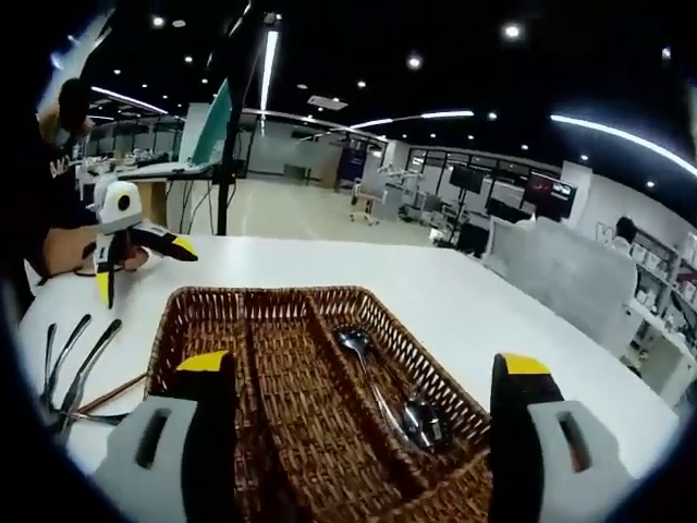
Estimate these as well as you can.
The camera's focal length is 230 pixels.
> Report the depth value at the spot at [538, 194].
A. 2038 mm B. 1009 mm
A.
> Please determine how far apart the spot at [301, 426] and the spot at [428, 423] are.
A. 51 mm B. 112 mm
B.
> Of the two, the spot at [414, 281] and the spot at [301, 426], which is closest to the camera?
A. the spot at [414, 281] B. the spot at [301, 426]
B.
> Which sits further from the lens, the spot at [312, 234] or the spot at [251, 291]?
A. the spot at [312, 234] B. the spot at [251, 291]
A.
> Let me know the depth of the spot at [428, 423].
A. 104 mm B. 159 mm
B.
